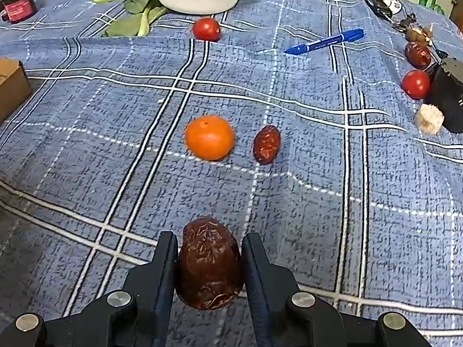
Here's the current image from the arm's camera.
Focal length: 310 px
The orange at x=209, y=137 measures 1.3 inches across.
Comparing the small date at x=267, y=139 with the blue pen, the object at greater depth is the blue pen.
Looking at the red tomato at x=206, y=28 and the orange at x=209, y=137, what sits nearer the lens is the orange.
